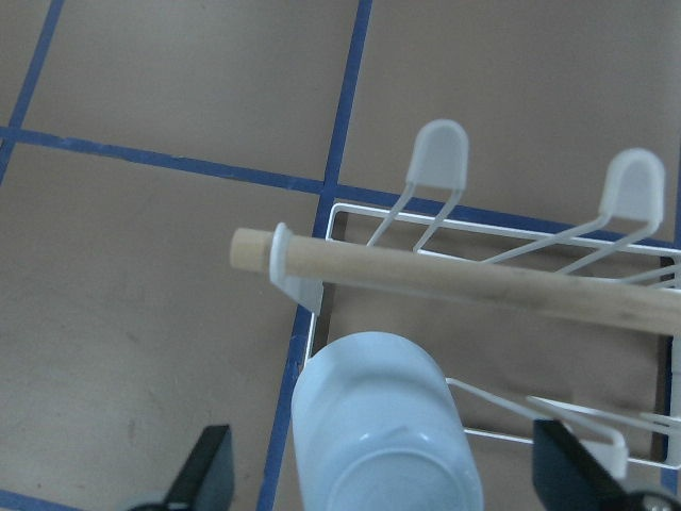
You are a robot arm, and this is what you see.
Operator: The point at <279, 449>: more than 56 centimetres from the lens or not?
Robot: Nope.
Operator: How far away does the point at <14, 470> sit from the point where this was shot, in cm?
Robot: 31.2 centimetres.
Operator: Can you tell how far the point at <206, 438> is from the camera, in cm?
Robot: 13.7 centimetres.
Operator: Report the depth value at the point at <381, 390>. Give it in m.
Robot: 0.181 metres.
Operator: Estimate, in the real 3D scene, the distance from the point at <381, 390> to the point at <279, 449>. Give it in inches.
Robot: 6.0 inches.
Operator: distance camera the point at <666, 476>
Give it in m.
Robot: 0.290 metres.
